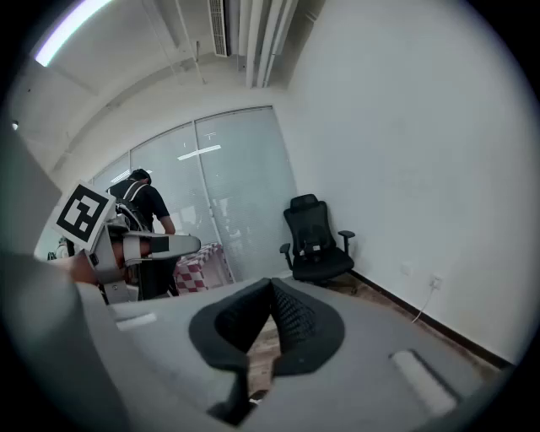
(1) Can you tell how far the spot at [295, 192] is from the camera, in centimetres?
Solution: 163.9 cm.
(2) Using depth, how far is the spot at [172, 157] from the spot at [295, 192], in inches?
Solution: 65.9 in.
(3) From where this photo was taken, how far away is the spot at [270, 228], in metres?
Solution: 1.603 m.
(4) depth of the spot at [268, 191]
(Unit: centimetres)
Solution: 157.2 cm.
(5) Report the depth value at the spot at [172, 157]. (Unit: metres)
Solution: 1.311 m.
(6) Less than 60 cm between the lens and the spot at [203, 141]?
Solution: No.
